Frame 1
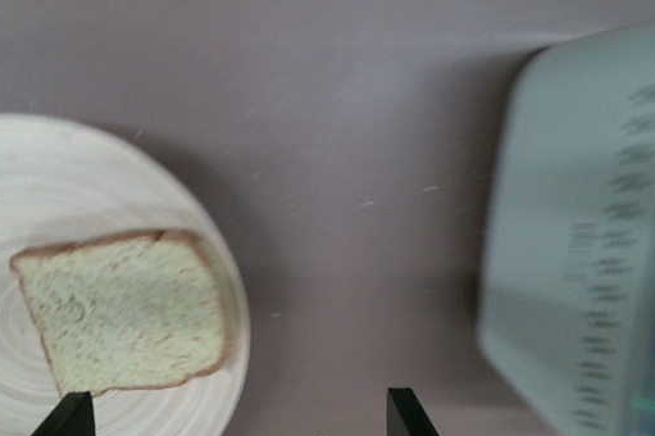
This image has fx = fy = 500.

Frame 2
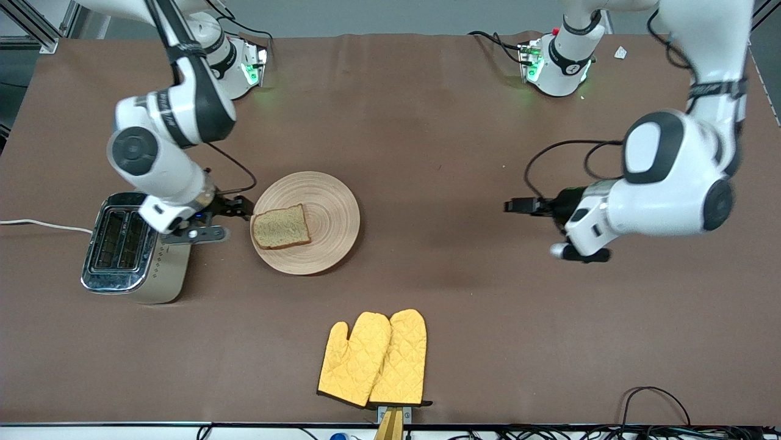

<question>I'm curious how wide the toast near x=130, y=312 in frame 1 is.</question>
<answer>About 14.0 cm, judging by the image.</answer>
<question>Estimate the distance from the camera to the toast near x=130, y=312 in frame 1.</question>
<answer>Approximately 33.0 cm.</answer>
